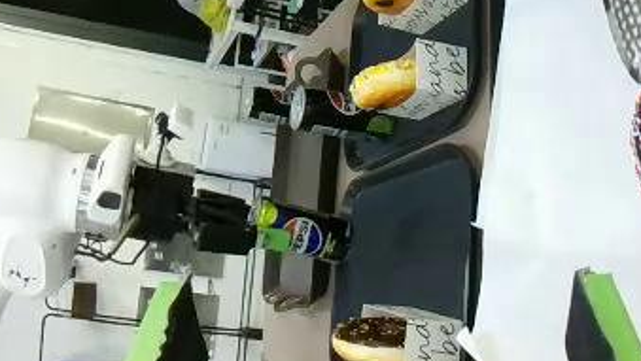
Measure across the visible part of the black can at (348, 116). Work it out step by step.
Physical span ≈ 12.1 cm
Endpoints: (289, 106), (394, 125)
Apparent span = √((394 − 289)² + (125 − 106)²) = 107 px
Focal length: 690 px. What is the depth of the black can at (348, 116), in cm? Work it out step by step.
Depth = focal length × physical span ÷ apparent span = 690 × 12.1 ÷ 107 = 78.0 cm
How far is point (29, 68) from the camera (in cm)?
368.0
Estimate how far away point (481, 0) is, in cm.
65.4
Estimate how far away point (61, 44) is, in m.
3.776
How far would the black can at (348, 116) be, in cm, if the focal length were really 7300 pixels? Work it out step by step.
Depth = focal length × physical span ÷ apparent span = 7300 × 12.1 ÷ 107 = 825.5 cm
